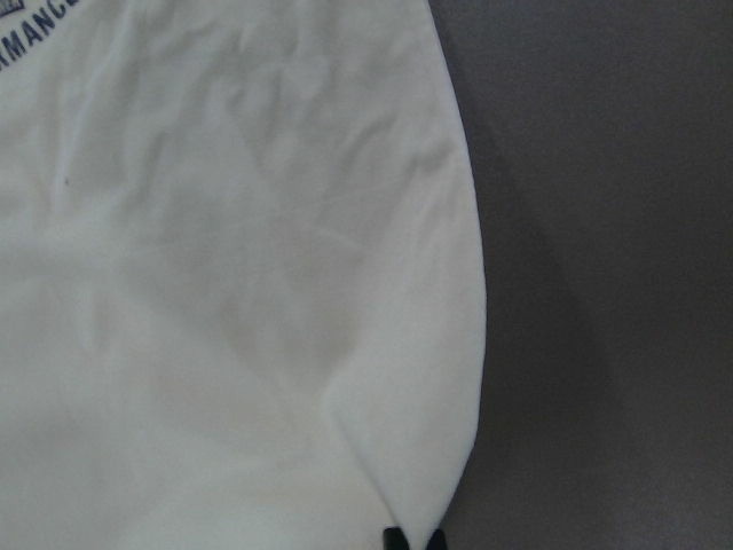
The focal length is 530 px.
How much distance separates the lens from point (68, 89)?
0.20 meters

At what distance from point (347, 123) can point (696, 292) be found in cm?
13.1

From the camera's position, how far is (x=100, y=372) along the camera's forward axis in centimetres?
20.5

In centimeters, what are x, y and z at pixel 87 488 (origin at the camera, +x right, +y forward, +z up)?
(-11.0, 20.7, -8.5)

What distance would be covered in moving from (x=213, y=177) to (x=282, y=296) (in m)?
0.05

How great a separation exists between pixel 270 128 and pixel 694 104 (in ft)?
0.47

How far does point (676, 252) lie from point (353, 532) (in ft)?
0.48

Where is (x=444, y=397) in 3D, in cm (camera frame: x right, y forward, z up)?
(2.6, 17.7, -4.1)

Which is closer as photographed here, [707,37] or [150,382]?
[707,37]

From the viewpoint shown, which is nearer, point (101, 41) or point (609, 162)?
point (609, 162)

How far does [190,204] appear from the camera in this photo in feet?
0.65

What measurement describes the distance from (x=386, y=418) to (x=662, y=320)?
0.10 meters

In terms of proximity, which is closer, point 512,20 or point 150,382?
point 512,20

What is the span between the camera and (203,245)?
197 millimetres

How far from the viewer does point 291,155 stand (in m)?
0.19

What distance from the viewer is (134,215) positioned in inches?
7.89

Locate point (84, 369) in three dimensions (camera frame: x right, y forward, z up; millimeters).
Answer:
(-110, 206, -37)

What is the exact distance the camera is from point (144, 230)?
0.20 meters

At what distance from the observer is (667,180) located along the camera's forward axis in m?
0.17

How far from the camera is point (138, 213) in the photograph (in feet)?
0.66
